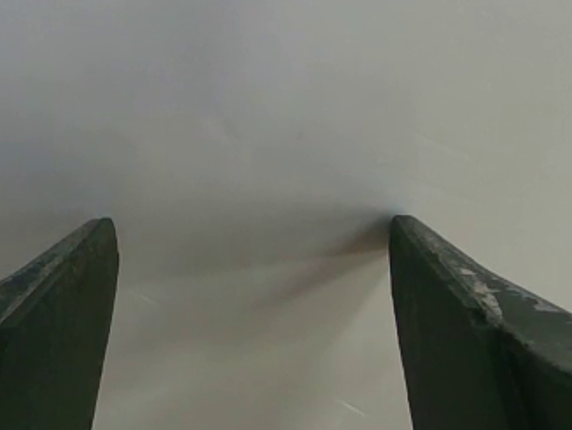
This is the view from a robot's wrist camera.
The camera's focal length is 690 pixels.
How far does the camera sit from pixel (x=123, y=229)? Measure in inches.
Its depth is about 5.8 inches.

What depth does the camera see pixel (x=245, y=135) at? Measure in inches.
It's about 5.1 inches away.

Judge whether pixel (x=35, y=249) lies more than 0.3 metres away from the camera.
No.

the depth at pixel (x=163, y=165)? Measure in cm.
Maybe 13.5 centimetres.

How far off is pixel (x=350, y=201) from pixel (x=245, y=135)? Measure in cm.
They're about 2.7 centimetres apart.

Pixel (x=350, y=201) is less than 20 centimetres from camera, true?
Yes.

